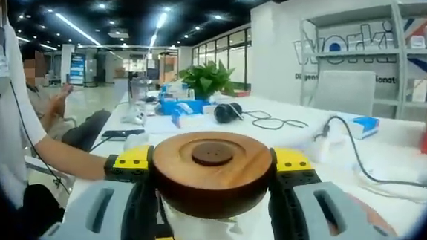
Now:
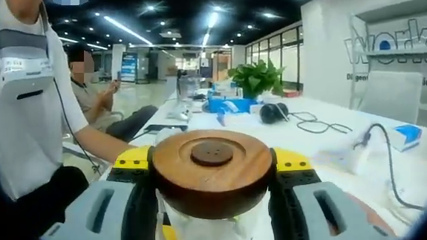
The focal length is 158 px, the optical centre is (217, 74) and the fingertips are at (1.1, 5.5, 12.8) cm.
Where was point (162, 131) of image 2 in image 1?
[131, 137]
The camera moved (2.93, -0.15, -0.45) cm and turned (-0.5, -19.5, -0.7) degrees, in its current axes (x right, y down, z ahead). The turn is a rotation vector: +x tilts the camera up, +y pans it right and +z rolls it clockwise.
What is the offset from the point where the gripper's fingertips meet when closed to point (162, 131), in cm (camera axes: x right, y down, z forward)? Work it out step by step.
Match in image 1: (131, 137)
Lens distortion: too large to triangulate
Estimated depth: about 22.8 cm
Right of the camera: about -8.8 cm
Down from the camera: about 9.2 cm
From the fingertips = (right, down, depth) - fingertips = (-8.8, 9.2, 22.8) - (1.1, 5.5, 12.8) = (-9.9, 3.7, 10.0) cm
Would closing now pinch that exact spot? no
